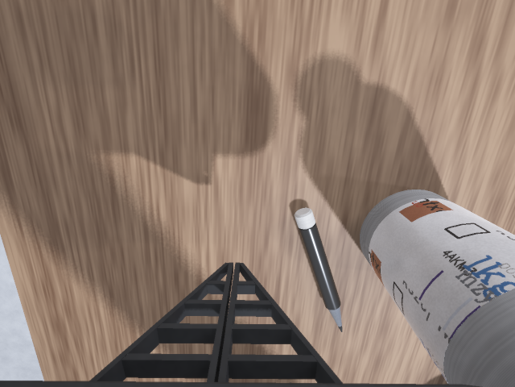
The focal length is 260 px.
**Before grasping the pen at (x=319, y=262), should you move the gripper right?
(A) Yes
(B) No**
(A)

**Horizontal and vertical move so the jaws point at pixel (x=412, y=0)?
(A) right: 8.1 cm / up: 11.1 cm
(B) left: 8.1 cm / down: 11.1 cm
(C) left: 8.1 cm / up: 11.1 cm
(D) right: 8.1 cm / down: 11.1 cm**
(A)

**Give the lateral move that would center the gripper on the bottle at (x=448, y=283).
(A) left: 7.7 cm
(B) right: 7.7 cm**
(B)

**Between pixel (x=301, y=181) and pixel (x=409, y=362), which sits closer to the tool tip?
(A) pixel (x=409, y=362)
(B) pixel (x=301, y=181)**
(B)

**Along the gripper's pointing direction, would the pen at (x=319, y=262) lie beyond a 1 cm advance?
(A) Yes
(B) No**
(A)

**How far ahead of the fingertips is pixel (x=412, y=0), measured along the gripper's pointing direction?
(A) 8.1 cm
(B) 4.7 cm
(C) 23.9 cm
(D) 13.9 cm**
(B)

